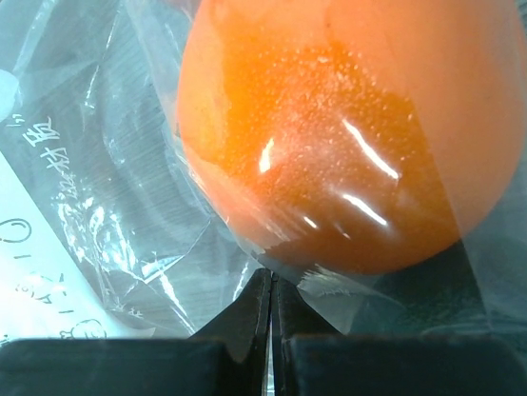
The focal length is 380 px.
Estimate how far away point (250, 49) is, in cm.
8.6
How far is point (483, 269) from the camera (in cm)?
11.6
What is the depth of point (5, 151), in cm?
11.7
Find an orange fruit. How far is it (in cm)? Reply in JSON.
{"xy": [354, 128], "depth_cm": 8.3}
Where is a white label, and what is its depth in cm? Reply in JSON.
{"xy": [13, 294], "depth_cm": 11.8}
